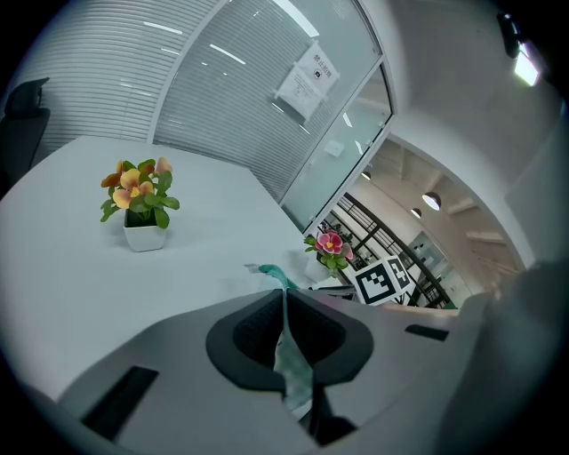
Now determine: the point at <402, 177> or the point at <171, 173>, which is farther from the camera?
the point at <402, 177>
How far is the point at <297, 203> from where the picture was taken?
approximately 91.4 in
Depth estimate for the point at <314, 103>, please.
approximately 29.1 in
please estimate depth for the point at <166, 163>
approximately 5.9 in
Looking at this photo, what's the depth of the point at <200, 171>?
approximately 19.3 in
